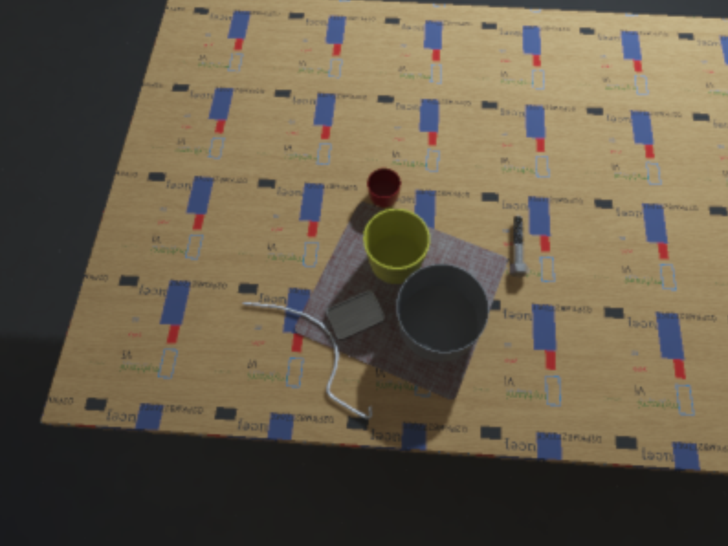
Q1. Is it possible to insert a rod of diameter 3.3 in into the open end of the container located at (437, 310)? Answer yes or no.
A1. yes

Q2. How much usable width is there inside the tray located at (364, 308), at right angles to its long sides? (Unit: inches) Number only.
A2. 1.9

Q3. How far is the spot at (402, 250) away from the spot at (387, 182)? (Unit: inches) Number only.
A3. 5.0

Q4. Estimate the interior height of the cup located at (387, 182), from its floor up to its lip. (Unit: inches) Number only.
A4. 1.4

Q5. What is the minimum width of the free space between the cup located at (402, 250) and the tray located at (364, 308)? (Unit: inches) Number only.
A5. 1.0

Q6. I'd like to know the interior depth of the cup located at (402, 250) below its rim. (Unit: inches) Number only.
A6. 3.0

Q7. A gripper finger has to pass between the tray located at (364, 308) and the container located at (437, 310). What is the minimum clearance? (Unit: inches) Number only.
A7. 0.9

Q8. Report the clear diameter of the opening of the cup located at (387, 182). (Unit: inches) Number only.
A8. 2.1

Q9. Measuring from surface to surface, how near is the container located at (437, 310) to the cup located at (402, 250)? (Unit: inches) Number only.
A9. 0.3

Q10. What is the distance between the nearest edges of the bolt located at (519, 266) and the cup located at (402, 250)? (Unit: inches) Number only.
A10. 5.3

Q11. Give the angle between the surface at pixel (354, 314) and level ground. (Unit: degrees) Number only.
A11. 0

